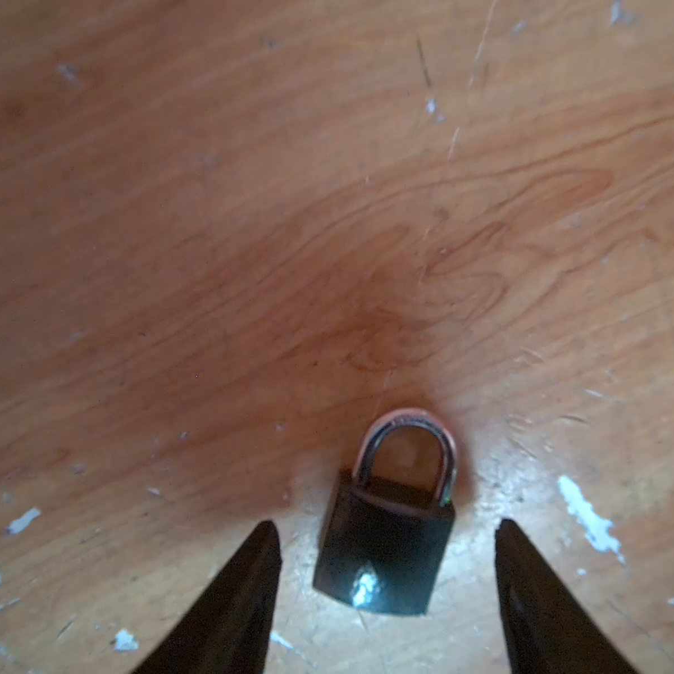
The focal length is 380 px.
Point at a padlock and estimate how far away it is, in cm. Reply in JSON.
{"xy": [388, 527], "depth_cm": 9.6}
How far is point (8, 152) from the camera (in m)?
0.09
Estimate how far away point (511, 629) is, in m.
0.09
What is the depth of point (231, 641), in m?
0.07
